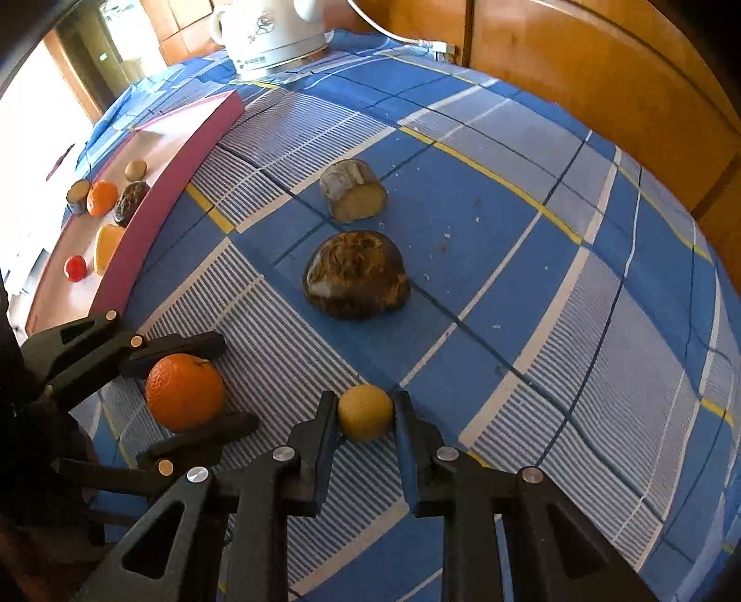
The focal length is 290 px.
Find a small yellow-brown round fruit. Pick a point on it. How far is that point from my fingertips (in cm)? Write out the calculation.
Where the fingertips would meet: pixel (366, 401), depth ≈ 12.9 cm
Small yellow-brown round fruit: pixel (364, 408), depth ≈ 10.4 cm
Ahead = object depth − fingertip depth = 10.4 − 12.9 = -2.5 cm
Right of the fingertips ≈ -0.1 cm
Down from the fingertips ≈ -0.5 cm
Straight-line distance = √(ahead² + right² + down²) = √((-2.5)² + (-0.1)² + (-0.5)²) = 2.6 cm
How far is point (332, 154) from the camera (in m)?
0.184
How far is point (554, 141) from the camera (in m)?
0.182
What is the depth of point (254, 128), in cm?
20.7
